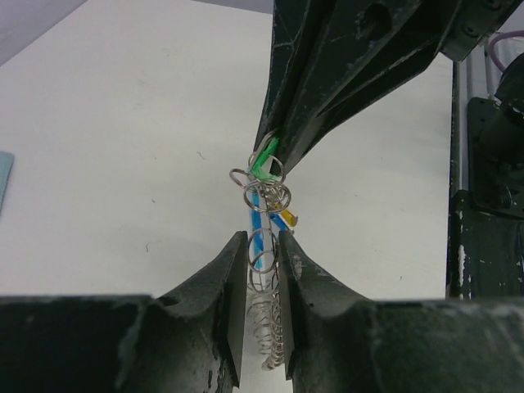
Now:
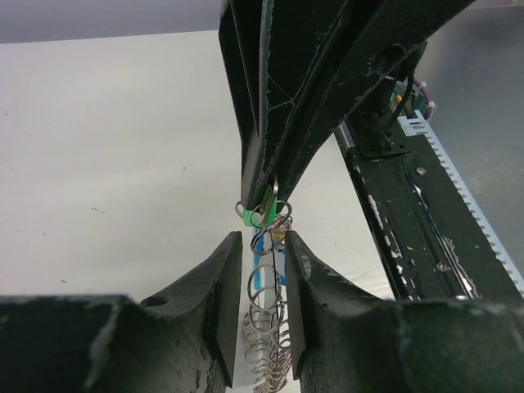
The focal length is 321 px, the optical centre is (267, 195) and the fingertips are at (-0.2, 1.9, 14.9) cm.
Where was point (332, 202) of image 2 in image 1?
[416, 236]
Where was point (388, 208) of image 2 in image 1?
[477, 268]
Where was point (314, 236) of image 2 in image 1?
[382, 261]
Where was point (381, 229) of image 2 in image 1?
[459, 285]
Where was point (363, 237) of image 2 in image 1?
[435, 284]
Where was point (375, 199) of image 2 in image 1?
[466, 252]
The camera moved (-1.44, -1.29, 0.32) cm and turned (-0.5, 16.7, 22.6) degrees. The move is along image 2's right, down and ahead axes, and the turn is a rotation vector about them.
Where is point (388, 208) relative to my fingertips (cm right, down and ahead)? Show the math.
Match in image 1: (477, 268)
Lens distortion: small, but the shift is too small to rely on once the turn is undone
Depth ≈ 37.6 cm
Right of the camera = (x - centre x) * depth / focal length = (388 - 267) * 37.6 / 321 = 14.2 cm
Down from the camera = (y - centre y) * depth / focal length = (208 - 195) * 37.6 / 321 = 1.5 cm
From the fingertips = (right, down, depth) - fingertips = (14.2, 1.5, 37.6) - (-0.2, 1.9, 14.9) = (14.4, -0.4, 22.7) cm
Would the fingertips close on that exact spot? no
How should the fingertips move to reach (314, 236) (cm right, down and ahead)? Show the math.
Match in image 1: (382, 261)
Lens distortion: small
With the camera's turn undone = (382, 261) rotated by (0.5, -16.7, -22.6) degrees = (301, 225)
Parallax in x = 301 - 314 = -13 px
Pixels from centre = 301 - 267 = 34 px
Depth = (focal length * move right - pixels from centre * move ahead) / parallax = (321 * (-1.44) - 34 * 0.32) / (-13) = (-462.24 - 10.88) / (-13) = -473.12 / (-13) = 36.4 cm
Right of the camera = (x - centre x) * depth / focal length = (314 - 267) * 36.4 / 321 = 5.3 cm
Down from the camera = (y - centre y) * depth / focal length = (236 - 195) * 36.4 / 321 = 4.6 cm
From the fingertips = (right, down, depth) - fingertips = (5.3, 4.6, 36.4) - (-0.2, 1.9, 14.9) = (5.5, 2.7, 21.5) cm
Would the fingertips close on that exact spot? no
